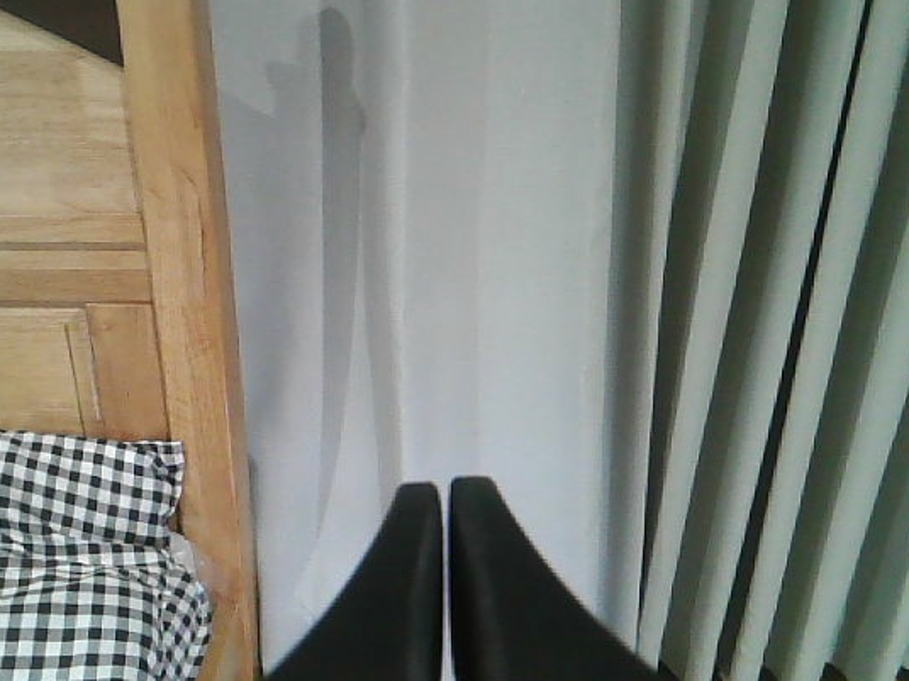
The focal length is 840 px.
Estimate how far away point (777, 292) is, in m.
1.01
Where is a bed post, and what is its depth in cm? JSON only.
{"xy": [163, 16], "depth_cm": 68.8}
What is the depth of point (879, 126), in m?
0.94
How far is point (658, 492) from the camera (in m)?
1.05
